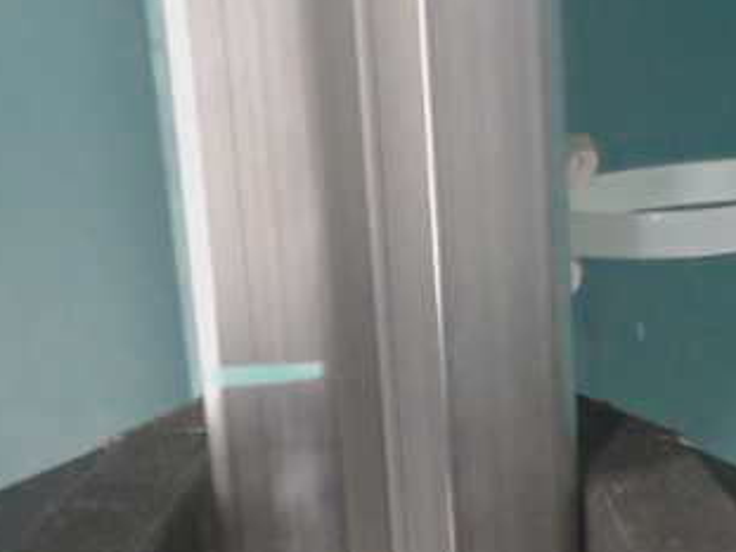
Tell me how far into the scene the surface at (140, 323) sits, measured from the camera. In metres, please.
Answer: 0.25 metres
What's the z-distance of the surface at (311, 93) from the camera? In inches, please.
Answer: 5 inches
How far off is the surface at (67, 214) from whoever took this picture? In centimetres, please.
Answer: 25 centimetres
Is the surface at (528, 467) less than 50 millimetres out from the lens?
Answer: No
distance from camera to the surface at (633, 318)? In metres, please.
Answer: 0.25 metres
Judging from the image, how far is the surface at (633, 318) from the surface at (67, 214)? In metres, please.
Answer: 0.09 metres
